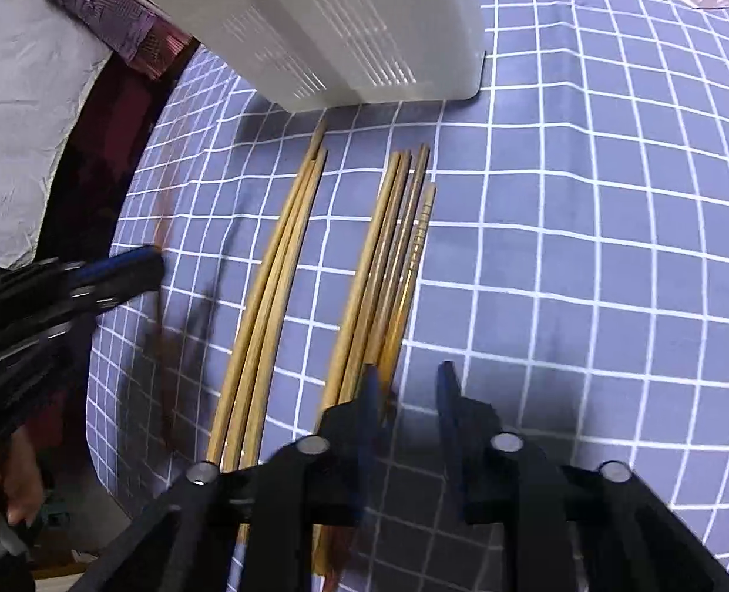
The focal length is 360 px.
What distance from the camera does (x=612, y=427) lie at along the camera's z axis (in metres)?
0.110

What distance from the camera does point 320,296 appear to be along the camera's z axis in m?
0.179

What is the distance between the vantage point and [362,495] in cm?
6.9

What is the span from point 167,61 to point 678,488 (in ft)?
4.861

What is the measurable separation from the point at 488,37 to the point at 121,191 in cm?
144.8

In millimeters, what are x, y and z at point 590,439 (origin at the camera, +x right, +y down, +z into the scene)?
(87, 57, 114)

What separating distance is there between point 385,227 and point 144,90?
4.634 ft

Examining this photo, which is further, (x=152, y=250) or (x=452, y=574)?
(x=152, y=250)

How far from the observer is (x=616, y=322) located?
0.117 metres

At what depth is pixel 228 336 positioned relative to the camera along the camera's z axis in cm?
20.4

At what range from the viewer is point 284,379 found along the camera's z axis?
0.180 meters

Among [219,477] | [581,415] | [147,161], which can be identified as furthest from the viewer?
[147,161]

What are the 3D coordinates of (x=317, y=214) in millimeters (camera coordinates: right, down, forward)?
(-26, -43, 190)

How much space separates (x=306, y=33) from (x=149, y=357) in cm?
24.2

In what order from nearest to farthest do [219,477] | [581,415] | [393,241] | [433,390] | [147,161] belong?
1. [219,477]
2. [581,415]
3. [433,390]
4. [393,241]
5. [147,161]

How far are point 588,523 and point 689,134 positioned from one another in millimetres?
176

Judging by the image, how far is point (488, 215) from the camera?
0.149 m

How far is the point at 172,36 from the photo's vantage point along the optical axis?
0.838 meters

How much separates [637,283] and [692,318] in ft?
0.100

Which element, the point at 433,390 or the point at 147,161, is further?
the point at 147,161

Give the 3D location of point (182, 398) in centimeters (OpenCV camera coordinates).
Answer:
(-12.4, 6.9, 21.6)

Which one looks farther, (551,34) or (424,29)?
(551,34)

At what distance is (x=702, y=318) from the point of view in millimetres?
99
